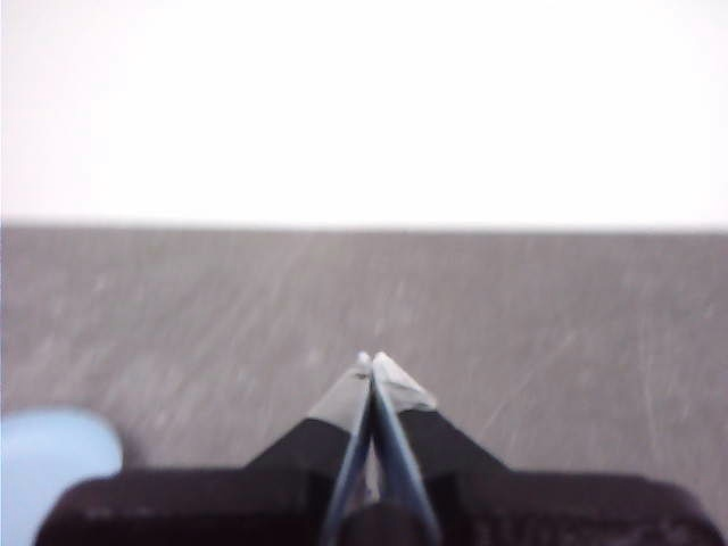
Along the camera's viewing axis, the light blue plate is 44.2cm out.
